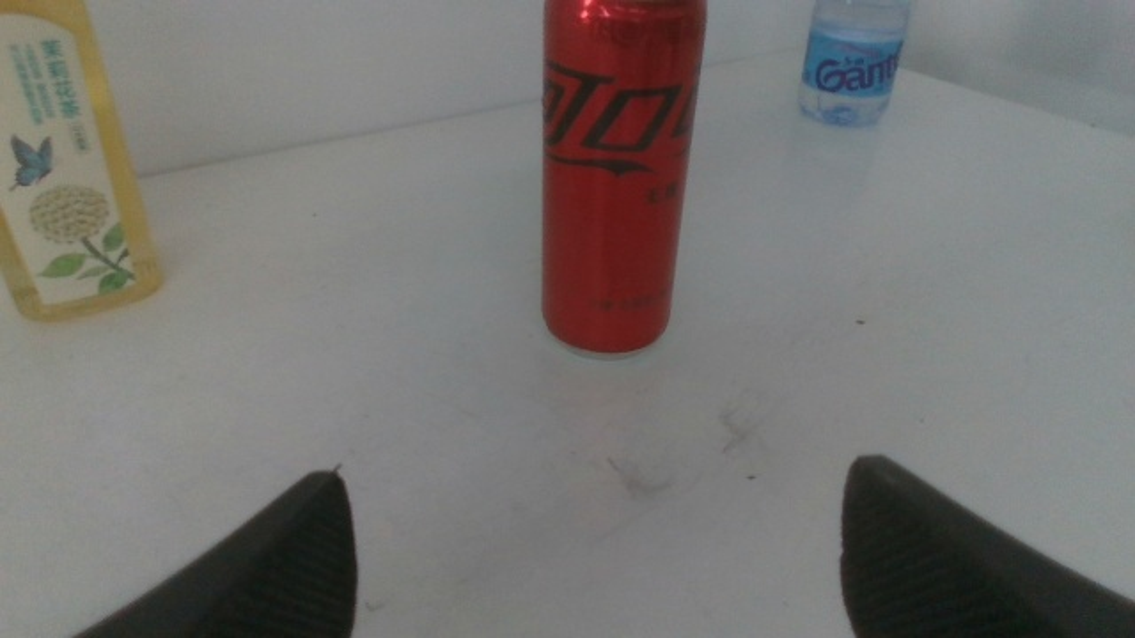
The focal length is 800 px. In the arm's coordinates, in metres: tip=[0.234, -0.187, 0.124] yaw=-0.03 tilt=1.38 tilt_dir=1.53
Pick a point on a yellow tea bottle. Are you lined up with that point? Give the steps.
Yellow tea bottle: at (77, 247)
Spot straight below the gripper: below the picture
Error right in the picture ≈ -0.205 m
Error up in the picture ≈ 0.223 m
Picture right, in the arm's axes = (cos(yaw), sin(yaw)) = (cos(-0.03), sin(-0.03)) = (1.000, -0.030)
Picture up, in the arm's axes = (-sin(yaw), cos(yaw)) = (0.030, 1.000)
Move = error right × picture right + error up × picture up = -0.205 × (1.000, -0.030) + 0.223 × (0.030, 1.000) = (-0.198, 0.229) m
Goal = tip + move = (0.234, -0.187) + (-0.198, 0.229) = (0.036, 0.042) m
Distance to move = √((-0.198)² + 0.229²) = 0.303 m
Lined up (within 0.02 m)? 0.303 ≥ 0.02, so no
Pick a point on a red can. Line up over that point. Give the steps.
Red can: at (621, 43)
Spot straight below the gripper: below the picture
Error right in the picture ≈ 0.014 m
Error up in the picture ≈ 0.181 m
Picture right, in the arm's axes = (cos(yaw), sin(yaw)) = (cos(-0.03), sin(-0.03)) = (1.000, -0.030)
Picture up, in the arm's axes = (-sin(yaw), cos(yaw)) = (0.030, 1.000)
Move = error right × picture right + error up × picture up = 0.014 × (1.000, -0.030) + 0.181 × (0.030, 1.000) = (0.019, 0.181) m
Goal = tip + move = (0.234, -0.187) + (0.019, 0.181) = (0.253, -0.006) m
Distance to move = √(0.019² + 0.181²) = 0.182 m
Lined up before the move (within 0.02 m)? 0.182 ≥ 0.02, so no
